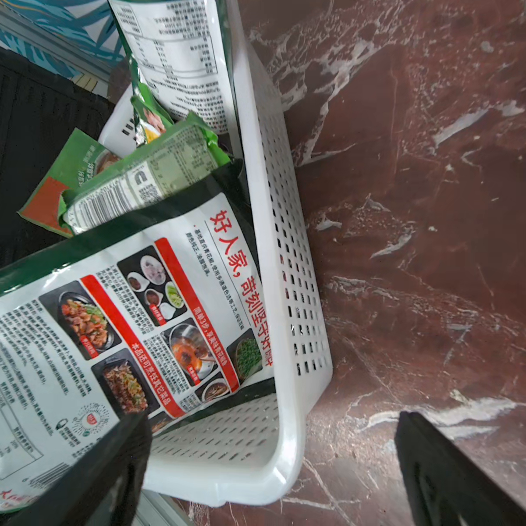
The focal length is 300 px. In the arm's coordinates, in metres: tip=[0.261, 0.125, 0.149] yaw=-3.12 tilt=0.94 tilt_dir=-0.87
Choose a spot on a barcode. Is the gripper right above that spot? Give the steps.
Barcode: pixel (39, 479)
Going straight down, the gripper lands at: (409, 375)
Error right in the picture ≈ -0.171 m
Error up in the picture ≈ -0.056 m
Picture right, in the arm's axes = (cos(yaw), sin(yaw)) = (cos(-3.12), sin(-3.12)) = (-1.000, -0.022)
Picture up, in the arm's axes = (-sin(yaw), cos(yaw)) = (0.022, -1.000)
Move = error right × picture right + error up × picture up = -0.171 × (-1.000, -0.022) + (-0.056) × (0.022, -1.000) = (0.170, 0.060) m
New position = tip + move = (0.261, 0.125) + (0.170, 0.060) = (0.431, 0.185) m
Distance to move = √(0.170² + 0.060²) = 0.180 m
Lined up (within 0.02 m)? 0.180 ≥ 0.02, so no
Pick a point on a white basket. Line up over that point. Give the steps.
White basket: pixel (232, 457)
Going straight down, the gripper lands at: (409, 375)
Error right in the picture ≈ -0.071 m
Error up in the picture ≈ -0.038 m
Picture right, in the arm's axes = (cos(yaw), sin(yaw)) = (cos(-3.12), sin(-3.12)) = (-1.000, -0.022)
Picture up, in the arm's axes = (-sin(yaw), cos(yaw)) = (0.022, -1.000)
Move = error right × picture right + error up × picture up = -0.071 × (-1.000, -0.022) + (-0.038) × (0.022, -1.000) = (0.070, 0.040) m
New position = tip + move = (0.261, 0.125) + (0.070, 0.040) = (0.331, 0.165) m
Distance to move = √(0.070² + 0.040²) = 0.081 m
Lined up to begin with (within 0.02 m)? 0.081 ≥ 0.02, so no
